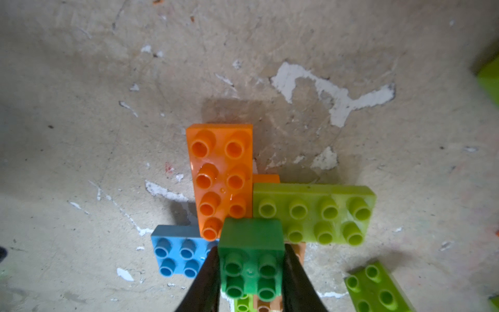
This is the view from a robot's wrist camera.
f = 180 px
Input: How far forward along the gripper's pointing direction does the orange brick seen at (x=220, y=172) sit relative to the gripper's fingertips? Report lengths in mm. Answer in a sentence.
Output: Projected onto the approach axis, the distance from the fingertips to the orange brick seen at (x=220, y=172) comes to 12 mm.
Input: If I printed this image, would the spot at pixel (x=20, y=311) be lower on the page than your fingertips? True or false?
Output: True.
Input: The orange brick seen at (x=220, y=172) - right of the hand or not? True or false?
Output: false
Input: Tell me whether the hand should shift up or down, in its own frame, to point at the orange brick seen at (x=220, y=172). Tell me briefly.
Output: Go up.
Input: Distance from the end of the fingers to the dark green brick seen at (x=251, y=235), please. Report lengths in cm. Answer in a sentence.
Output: The Euclidean distance from the gripper fingertips to the dark green brick seen at (x=251, y=235) is 1.8 cm.
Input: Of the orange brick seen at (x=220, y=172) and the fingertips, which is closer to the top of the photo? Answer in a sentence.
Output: The orange brick seen at (x=220, y=172) is nearer the top of the photo than the fingertips.
